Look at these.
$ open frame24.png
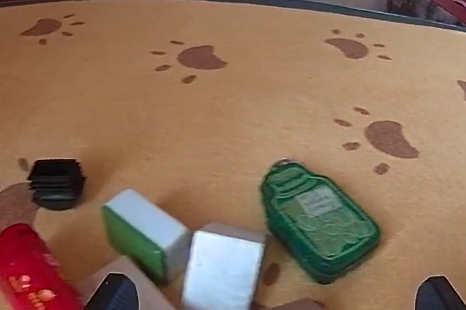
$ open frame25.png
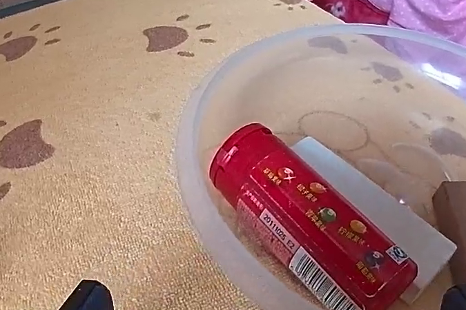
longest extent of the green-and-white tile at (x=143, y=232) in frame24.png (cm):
5
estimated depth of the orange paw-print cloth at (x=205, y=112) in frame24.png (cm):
29
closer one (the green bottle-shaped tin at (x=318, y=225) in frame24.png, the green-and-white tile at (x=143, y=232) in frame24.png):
green-and-white tile
